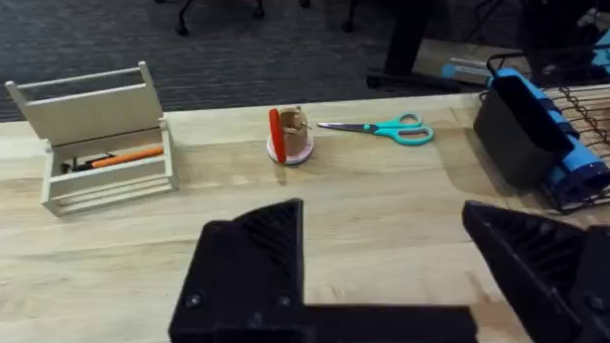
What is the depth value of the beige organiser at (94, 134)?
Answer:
58.3 centimeters or so.
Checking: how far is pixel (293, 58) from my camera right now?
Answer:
I'd estimate 216.9 centimeters.
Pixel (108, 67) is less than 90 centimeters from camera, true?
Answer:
no
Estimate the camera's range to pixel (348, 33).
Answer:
233.9 centimeters, roughly.
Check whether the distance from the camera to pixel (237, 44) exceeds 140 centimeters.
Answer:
yes
